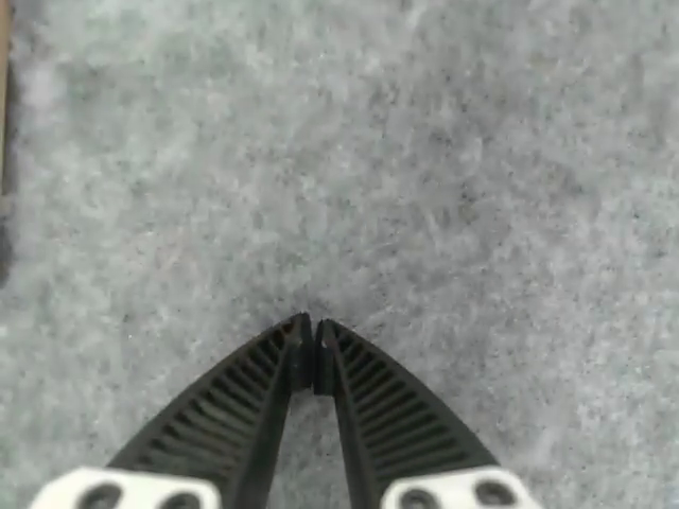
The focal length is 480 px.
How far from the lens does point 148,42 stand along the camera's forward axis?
0.419 ft

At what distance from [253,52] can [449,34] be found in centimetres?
5.8

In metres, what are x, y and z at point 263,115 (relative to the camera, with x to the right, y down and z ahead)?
(-0.024, -0.039, 0.132)

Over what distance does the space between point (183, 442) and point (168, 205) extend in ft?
0.22

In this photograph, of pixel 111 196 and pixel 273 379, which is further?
pixel 111 196

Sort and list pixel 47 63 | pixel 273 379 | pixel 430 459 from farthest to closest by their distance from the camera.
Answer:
1. pixel 47 63
2. pixel 273 379
3. pixel 430 459

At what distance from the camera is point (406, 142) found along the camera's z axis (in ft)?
0.45

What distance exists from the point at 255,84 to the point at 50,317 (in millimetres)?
81

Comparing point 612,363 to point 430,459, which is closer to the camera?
point 430,459

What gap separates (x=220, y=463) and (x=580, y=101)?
141mm

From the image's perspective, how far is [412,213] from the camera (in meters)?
0.14

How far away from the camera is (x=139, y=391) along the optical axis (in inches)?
4.87

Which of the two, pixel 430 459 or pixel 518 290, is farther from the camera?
pixel 518 290

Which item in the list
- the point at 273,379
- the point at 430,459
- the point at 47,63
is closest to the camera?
the point at 430,459

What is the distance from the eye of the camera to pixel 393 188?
0.14 metres

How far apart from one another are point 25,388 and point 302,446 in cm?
7.1

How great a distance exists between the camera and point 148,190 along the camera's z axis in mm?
126

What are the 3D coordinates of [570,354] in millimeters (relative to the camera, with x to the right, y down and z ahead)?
(66, 30, 144)

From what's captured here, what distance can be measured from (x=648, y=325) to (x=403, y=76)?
107 mm

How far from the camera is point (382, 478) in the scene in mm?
78

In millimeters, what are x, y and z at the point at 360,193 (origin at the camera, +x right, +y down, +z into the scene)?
(3, -17, 135)

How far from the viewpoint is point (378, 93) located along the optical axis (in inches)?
5.41

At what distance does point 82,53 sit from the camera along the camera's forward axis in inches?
4.93
